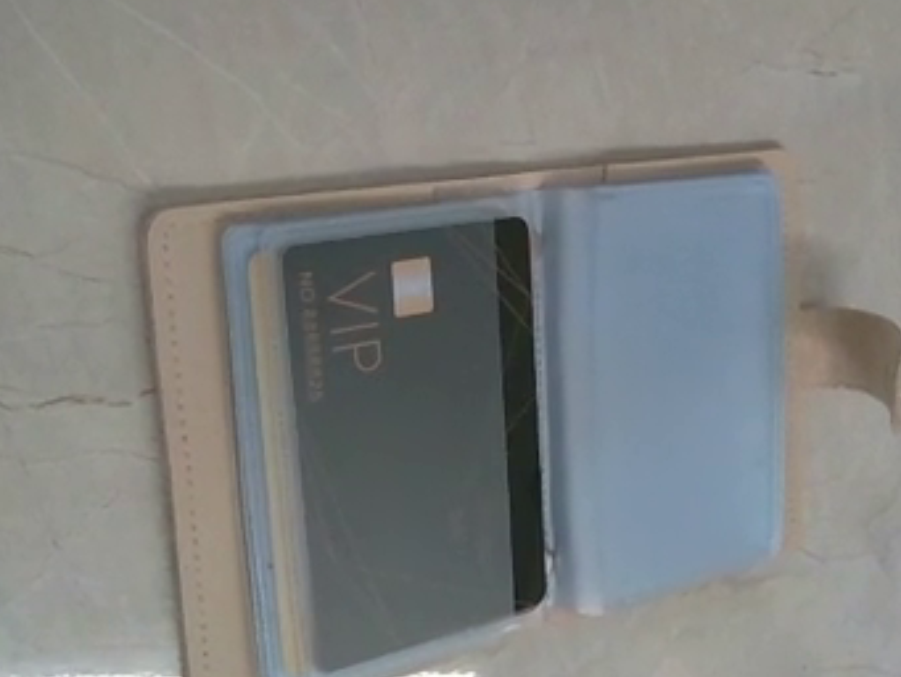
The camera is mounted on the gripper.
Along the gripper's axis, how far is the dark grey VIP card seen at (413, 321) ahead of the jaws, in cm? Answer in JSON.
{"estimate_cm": 11.3}
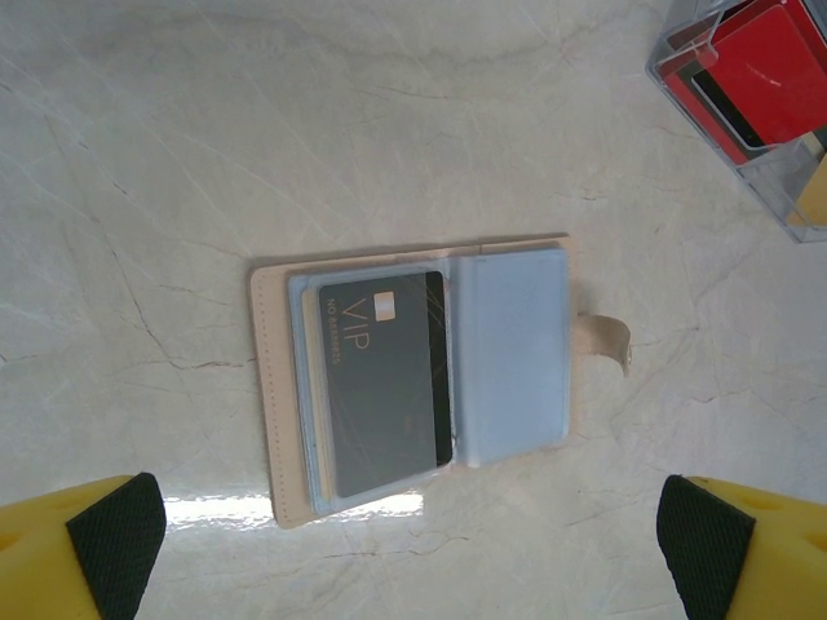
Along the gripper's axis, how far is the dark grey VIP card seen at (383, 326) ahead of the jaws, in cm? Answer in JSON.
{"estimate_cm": 11.0}
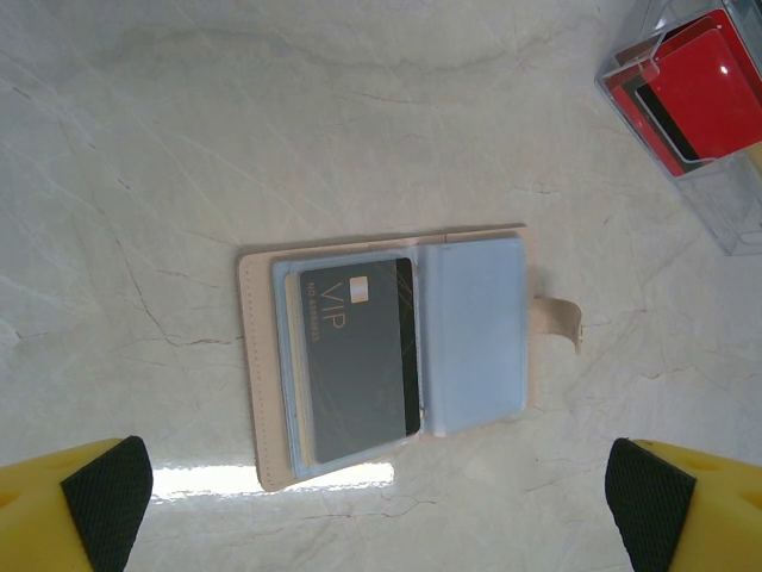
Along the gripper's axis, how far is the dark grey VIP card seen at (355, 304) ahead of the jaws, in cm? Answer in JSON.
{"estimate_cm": 11.2}
